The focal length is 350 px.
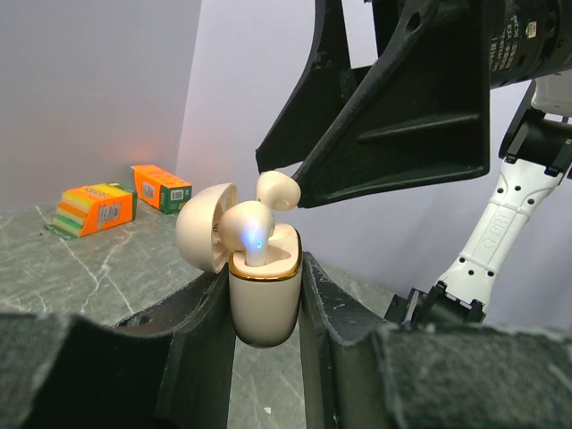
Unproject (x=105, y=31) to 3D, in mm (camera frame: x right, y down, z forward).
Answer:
(-366, -376, 704)

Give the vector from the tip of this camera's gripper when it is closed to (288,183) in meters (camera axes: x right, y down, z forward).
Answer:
(0.007, -0.031, -0.011)

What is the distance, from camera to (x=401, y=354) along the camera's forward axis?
32 millimetres

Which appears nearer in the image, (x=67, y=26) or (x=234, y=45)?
(x=67, y=26)

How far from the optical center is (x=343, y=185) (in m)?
0.147

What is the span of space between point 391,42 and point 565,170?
401 mm

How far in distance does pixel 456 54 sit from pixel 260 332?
0.404 feet

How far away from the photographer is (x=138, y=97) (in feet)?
2.714

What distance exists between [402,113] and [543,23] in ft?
0.335

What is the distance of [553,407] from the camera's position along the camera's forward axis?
2.9 cm

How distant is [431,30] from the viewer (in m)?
0.126

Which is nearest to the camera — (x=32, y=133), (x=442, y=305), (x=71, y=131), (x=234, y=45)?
(x=442, y=305)

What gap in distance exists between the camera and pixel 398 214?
761mm

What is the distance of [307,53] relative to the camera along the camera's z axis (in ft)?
2.536

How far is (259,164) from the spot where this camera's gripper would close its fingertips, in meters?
0.097

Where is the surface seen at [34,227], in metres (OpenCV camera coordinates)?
(-0.464, 0.020, 0.641)

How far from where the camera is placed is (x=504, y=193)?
1.439 ft

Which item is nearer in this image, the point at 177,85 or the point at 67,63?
the point at 67,63

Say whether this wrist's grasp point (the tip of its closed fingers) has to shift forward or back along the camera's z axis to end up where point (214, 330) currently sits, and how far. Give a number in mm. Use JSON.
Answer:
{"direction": "back", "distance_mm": 61}

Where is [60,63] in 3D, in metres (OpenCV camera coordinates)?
(-0.427, -0.292, 0.658)

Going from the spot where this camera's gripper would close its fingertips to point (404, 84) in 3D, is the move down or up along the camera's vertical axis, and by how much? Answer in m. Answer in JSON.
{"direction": "up", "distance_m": 0.069}

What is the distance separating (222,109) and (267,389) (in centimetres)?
69.3

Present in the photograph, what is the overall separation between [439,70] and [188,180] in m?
0.933

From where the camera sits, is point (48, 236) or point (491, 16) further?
point (48, 236)

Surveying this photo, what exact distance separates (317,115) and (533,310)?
70.2 cm

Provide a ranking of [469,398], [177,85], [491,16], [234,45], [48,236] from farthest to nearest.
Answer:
[177,85]
[234,45]
[48,236]
[491,16]
[469,398]

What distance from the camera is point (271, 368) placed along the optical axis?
1.529ft
